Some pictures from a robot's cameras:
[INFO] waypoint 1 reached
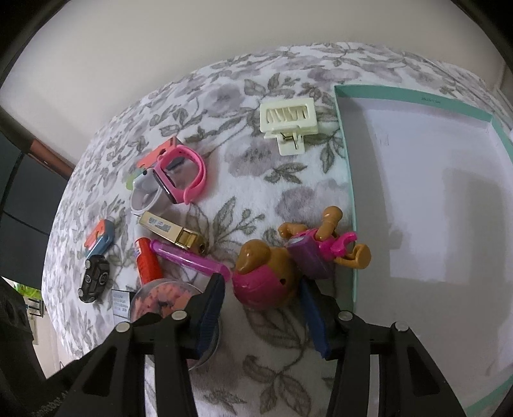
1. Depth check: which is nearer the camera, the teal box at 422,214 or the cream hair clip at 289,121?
the teal box
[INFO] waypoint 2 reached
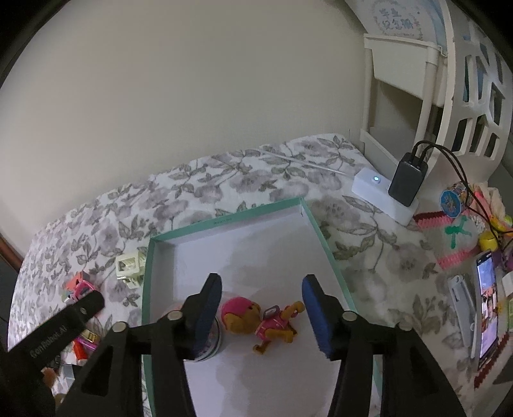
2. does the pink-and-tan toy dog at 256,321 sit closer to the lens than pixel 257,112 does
yep
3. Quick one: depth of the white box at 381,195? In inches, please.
10.4 inches
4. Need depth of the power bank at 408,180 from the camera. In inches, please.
8.2 inches
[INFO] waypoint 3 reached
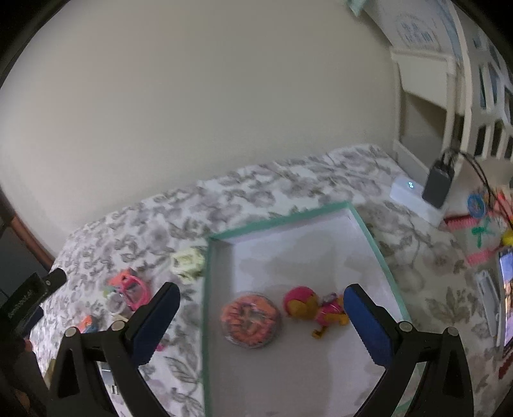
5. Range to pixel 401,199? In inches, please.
11.2 inches
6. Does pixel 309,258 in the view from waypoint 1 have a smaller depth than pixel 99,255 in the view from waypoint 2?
yep
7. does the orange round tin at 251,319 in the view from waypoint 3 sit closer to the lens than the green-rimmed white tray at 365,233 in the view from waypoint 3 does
yep
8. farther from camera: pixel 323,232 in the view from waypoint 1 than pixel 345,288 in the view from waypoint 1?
nope
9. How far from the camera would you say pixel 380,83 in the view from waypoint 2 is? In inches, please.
13.6 inches
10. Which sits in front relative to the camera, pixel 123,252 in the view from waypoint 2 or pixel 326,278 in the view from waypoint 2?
pixel 326,278 in the view from waypoint 2
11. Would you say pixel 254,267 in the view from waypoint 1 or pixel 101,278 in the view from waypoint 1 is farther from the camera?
pixel 101,278 in the view from waypoint 1
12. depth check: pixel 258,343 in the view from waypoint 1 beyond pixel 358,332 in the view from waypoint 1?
yep
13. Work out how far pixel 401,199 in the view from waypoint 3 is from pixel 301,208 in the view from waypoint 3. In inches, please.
7.6 inches
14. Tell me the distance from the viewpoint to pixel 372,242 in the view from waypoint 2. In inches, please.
9.6 inches
